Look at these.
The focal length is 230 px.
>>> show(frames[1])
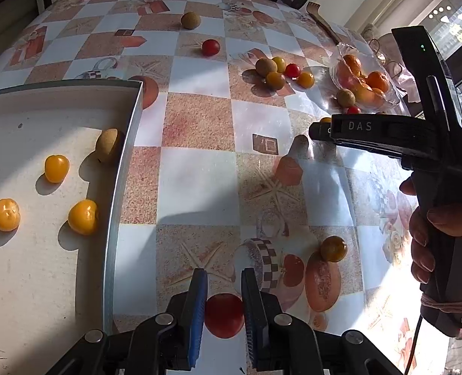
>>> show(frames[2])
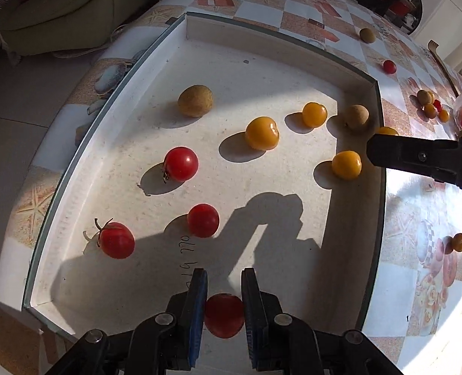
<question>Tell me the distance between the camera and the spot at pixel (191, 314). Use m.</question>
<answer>It's 0.074 meters away.</answer>
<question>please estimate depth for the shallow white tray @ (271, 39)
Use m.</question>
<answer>Depth: 0.198 meters.</answer>
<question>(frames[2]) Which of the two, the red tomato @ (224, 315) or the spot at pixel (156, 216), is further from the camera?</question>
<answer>The spot at pixel (156, 216) sits farther back.</answer>
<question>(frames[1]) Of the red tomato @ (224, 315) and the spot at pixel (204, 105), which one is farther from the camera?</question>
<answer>The farther one is the spot at pixel (204, 105).</answer>
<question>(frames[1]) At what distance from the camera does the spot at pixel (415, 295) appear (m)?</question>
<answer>Roughly 0.203 meters.</answer>
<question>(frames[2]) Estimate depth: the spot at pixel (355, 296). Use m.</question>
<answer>That's 0.129 meters.</answer>
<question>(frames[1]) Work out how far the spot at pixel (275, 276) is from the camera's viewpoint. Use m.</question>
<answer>I'd estimate 0.169 meters.</answer>
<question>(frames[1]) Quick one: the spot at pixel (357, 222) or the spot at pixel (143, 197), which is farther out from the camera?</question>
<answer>The spot at pixel (357, 222) sits farther back.</answer>
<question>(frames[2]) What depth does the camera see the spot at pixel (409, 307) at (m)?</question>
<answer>That's 0.150 meters.</answer>
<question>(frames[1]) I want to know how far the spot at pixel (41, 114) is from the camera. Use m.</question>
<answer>Estimated at 0.164 meters.</answer>
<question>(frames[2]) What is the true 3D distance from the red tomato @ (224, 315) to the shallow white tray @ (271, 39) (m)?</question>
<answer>About 0.238 meters, straight-line.</answer>
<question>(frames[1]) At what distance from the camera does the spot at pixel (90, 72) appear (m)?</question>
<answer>Approximately 0.201 meters.</answer>
